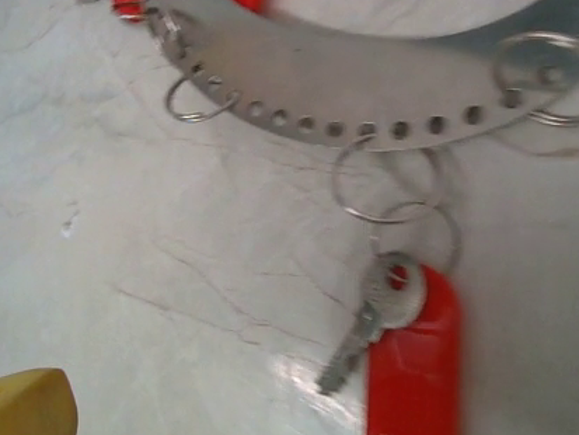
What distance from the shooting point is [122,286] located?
0.575 feet

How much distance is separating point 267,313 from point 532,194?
71 mm

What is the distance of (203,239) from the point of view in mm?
157

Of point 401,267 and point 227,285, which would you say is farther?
point 227,285

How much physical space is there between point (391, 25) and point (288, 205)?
0.167 ft

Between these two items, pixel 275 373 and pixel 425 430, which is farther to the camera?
pixel 275 373

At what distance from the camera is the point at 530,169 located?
10.6 cm

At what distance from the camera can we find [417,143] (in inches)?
4.66

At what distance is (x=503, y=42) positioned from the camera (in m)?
0.11

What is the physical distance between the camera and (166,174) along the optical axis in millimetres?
169

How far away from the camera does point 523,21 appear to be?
0.355 ft

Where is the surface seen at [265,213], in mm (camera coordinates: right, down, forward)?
(-6, -1, 145)

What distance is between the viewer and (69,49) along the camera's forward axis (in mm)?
207

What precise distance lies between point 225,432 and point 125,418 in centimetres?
3.9

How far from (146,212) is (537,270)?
11.5 cm

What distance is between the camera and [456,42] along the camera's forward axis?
0.381 feet

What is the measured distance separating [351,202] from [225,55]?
0.177 feet

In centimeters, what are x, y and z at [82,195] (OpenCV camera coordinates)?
(-7.0, -0.8, 19.2)

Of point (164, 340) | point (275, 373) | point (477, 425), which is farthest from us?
point (164, 340)

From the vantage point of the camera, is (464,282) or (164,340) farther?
(164,340)

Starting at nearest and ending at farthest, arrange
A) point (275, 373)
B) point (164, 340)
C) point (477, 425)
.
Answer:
1. point (477, 425)
2. point (275, 373)
3. point (164, 340)

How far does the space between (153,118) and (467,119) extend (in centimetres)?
10.1

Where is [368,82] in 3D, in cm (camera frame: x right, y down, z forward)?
(1.8, -3.2, 12.6)
